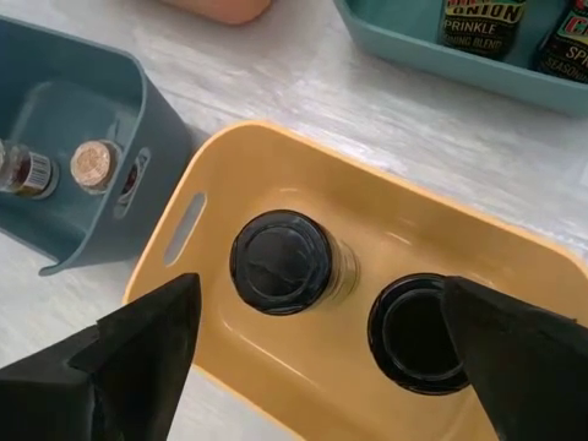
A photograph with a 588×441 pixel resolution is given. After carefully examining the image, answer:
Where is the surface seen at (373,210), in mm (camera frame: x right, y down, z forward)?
(47, -6, 237)

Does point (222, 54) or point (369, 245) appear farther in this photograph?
point (222, 54)

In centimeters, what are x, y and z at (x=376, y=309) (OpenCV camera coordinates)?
(3.0, 3.3, 14.8)

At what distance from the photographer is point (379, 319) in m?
0.146

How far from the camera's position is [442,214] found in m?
0.186

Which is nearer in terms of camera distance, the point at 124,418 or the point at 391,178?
the point at 124,418

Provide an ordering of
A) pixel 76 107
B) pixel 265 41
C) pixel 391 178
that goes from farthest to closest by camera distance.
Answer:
pixel 76 107 > pixel 265 41 > pixel 391 178

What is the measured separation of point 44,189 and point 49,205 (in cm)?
1.6

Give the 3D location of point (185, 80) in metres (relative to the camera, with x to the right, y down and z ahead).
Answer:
(-0.089, -0.115, 0.324)

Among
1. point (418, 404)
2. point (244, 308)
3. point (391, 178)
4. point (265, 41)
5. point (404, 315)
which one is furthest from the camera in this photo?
point (265, 41)

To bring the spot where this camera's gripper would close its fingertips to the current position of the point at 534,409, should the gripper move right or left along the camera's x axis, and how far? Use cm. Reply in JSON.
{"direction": "right", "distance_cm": 3.6}

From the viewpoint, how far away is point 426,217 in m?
0.199

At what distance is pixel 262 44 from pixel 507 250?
9.10 inches

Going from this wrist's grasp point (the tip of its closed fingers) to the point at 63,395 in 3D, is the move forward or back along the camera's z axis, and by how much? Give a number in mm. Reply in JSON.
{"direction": "back", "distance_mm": 59}

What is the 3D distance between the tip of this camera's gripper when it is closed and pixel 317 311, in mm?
151

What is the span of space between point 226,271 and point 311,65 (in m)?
0.163

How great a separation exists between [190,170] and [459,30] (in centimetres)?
17.5

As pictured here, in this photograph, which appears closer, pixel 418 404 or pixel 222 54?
pixel 418 404

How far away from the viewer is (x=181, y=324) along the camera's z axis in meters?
0.089

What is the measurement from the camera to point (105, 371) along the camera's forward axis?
0.060 meters

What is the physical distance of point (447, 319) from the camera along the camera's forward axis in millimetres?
105

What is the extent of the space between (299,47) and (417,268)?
184 mm

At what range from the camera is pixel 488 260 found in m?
0.213

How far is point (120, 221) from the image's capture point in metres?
0.246

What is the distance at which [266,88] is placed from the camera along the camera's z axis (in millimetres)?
302

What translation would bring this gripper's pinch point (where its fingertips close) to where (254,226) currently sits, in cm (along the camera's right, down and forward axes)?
(-2.5, -1.7, 5.7)

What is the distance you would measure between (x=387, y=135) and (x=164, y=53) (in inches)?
7.96
